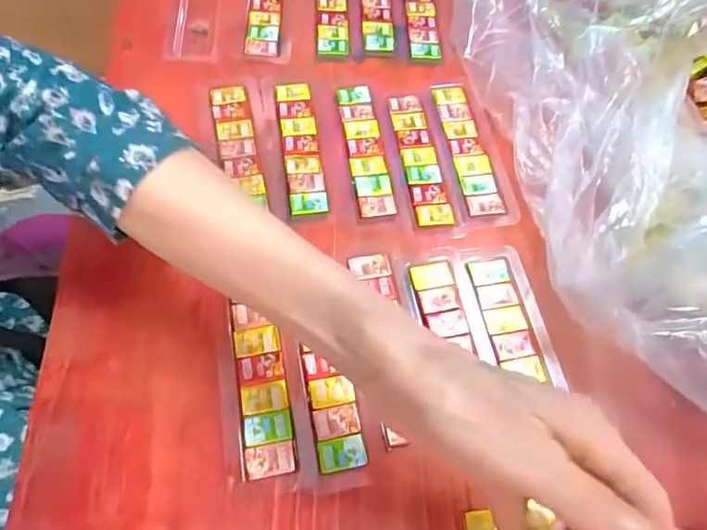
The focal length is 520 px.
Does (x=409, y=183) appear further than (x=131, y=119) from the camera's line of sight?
Yes

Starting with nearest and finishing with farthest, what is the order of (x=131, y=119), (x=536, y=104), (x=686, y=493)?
(x=131, y=119) → (x=686, y=493) → (x=536, y=104)

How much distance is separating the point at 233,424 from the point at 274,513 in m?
0.05

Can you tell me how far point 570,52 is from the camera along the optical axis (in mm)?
385

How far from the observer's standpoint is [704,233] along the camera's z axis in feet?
0.83

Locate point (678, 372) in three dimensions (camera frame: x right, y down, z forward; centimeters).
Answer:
(17.9, 5.9, 28.4)

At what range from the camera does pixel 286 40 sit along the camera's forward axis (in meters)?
0.43

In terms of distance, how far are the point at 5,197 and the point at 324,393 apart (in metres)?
0.32

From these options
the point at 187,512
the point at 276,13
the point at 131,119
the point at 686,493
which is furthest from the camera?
the point at 276,13

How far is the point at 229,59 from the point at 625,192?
1.004 ft

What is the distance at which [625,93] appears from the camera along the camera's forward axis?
1.177 feet

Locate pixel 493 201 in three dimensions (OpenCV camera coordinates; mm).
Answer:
(100, -45, 368)

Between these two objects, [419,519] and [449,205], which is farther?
[449,205]

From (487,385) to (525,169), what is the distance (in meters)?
0.22

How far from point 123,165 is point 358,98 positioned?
0.22 metres

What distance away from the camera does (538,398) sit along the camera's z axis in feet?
0.62

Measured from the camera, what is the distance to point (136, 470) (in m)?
0.28

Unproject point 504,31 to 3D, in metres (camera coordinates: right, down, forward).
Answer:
(0.121, -0.187, 0.414)

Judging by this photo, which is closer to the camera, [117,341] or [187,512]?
[187,512]

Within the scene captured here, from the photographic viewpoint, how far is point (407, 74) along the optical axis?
42.2 centimetres

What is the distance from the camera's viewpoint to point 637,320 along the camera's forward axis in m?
0.28

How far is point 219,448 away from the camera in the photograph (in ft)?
0.94

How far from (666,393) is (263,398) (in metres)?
0.25
